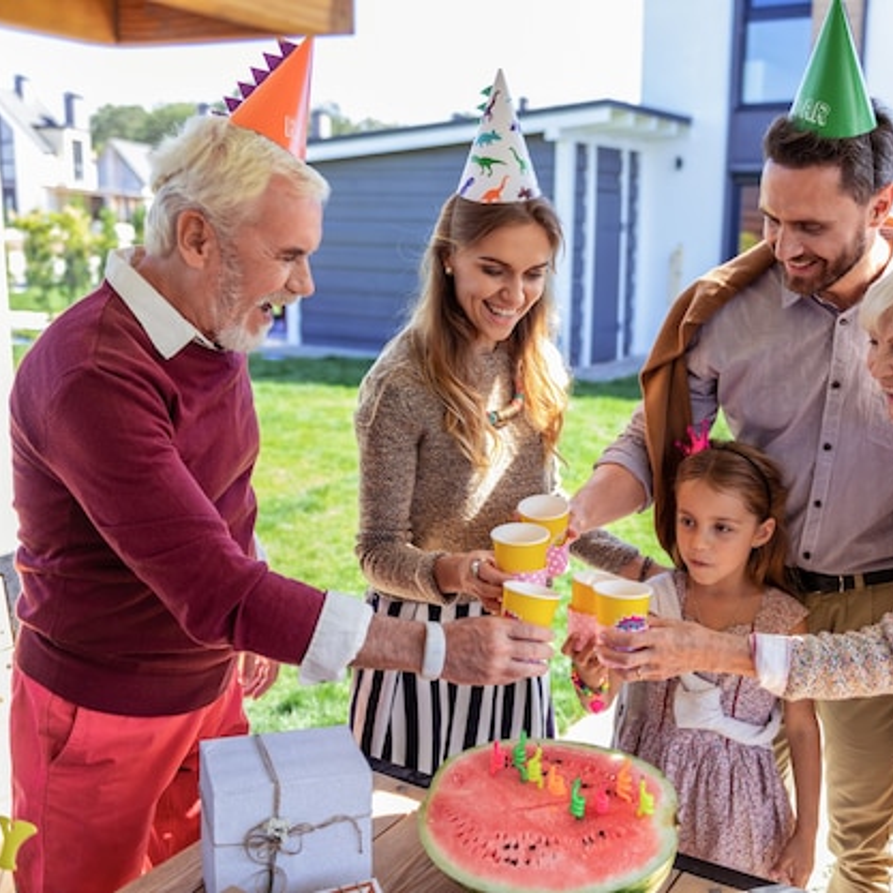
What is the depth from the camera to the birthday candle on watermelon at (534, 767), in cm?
188.1
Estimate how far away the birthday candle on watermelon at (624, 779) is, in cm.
184.4
